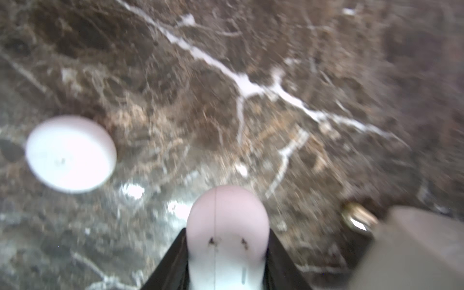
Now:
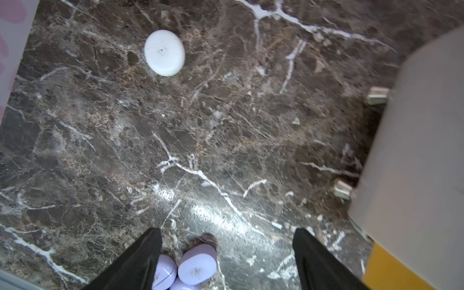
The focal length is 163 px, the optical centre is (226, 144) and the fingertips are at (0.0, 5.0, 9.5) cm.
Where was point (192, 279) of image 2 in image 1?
out of view
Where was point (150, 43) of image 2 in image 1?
[38, 148]
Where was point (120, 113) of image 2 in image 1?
[6, 232]
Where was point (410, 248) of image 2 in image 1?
out of view
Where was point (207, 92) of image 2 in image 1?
[159, 197]
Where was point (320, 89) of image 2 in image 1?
[315, 189]
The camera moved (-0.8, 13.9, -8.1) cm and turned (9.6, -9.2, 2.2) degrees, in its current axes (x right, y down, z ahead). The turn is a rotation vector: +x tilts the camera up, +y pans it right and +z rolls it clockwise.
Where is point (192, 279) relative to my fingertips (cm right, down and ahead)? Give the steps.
In image 1: out of view, so can't triangulate
Estimated depth: about 23.7 cm
Right of the camera: about -5.0 cm
Down from the camera: about 18.5 cm
From the fingertips = (right, down, depth) - fingertips = (-5.0, 18.5, 23.7) - (0.0, 5.0, 9.5) = (-5.0, 13.5, 14.2) cm
Is that point where the fingertips would close? no
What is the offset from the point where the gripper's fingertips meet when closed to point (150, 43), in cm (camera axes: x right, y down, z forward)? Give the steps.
In image 1: (38, 148)
Lens distortion: small
Corrected for the turn = (38, 148) rotated by (-9.6, 9.2, -2.2) degrees = (88, 179)
Parallax in y = 179 - 43 = 136 px
Pixels from centre = 179 - 144 = 35 px
Depth = (focal length * move down - pixels from centre * move ahead) / parallax = (163 * 13.9 - 35 * (-8.1)) / 136 = (2265.7 - (-283.5)) / 136 = 2549.2 / 136 = 18.7 cm
Right of the camera: about -8.8 cm
Down from the camera: about -10.9 cm
From the fingertips = (right, down, depth) - fingertips = (-8.8, -10.9, 18.7) - (0.0, 5.0, 9.5) = (-8.8, -15.9, 9.2) cm
Is that point where the fingertips would close? no
